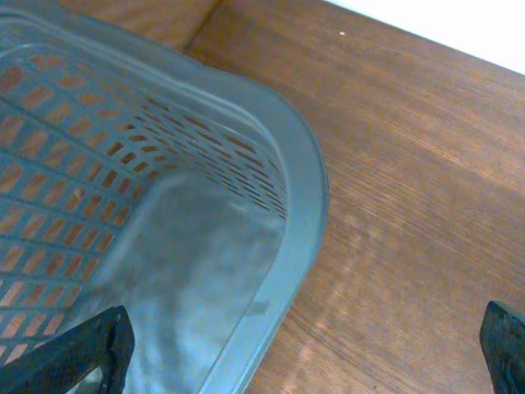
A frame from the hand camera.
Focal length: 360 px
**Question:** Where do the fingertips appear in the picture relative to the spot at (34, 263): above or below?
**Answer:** below

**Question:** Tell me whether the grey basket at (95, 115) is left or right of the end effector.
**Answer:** left

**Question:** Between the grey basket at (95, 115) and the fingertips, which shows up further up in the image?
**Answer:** the grey basket at (95, 115)

